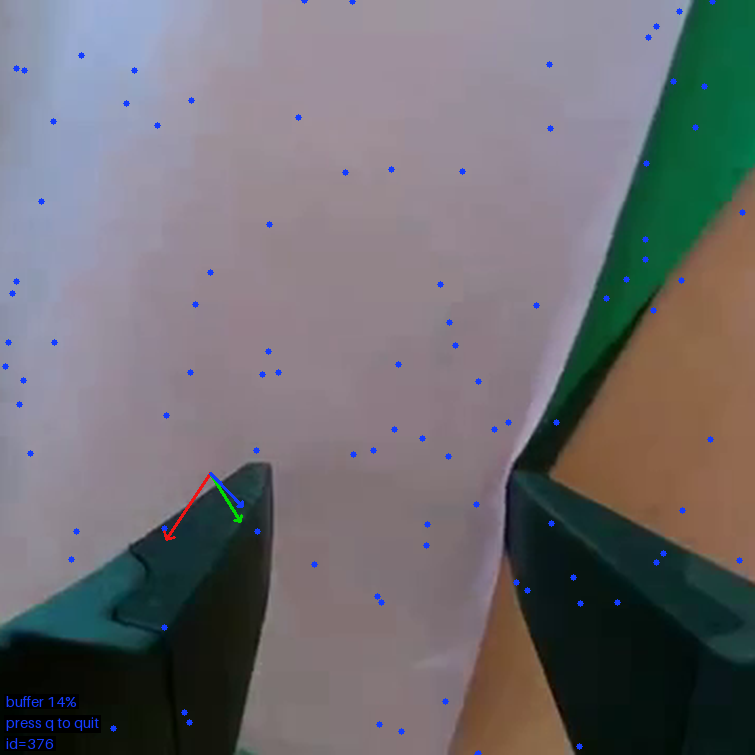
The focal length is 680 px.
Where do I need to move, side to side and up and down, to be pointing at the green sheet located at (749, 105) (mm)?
right 49; up 59
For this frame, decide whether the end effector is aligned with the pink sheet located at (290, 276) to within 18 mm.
No.
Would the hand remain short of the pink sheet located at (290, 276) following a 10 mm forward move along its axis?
Yes.
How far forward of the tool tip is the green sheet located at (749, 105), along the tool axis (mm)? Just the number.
8
